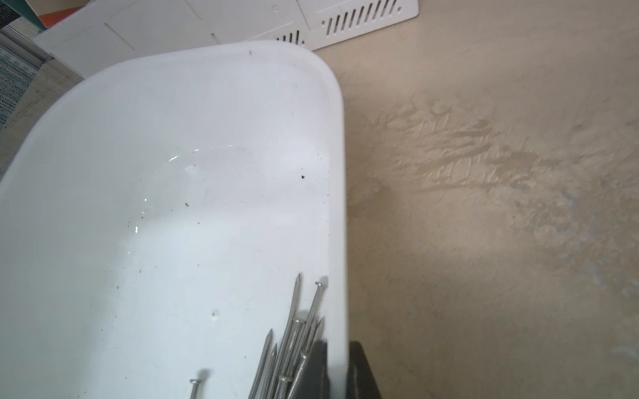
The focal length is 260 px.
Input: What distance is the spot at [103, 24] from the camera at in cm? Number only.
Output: 23.6
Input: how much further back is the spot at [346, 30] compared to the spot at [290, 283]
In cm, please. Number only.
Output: 6.3
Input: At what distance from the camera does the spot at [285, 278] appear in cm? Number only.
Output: 15.1
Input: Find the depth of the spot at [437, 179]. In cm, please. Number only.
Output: 14.5
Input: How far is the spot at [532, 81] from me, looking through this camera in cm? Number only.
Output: 14.4
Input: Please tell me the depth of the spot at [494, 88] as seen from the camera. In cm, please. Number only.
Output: 15.2
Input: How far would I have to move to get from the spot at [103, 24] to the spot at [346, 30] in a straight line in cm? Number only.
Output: 20.1
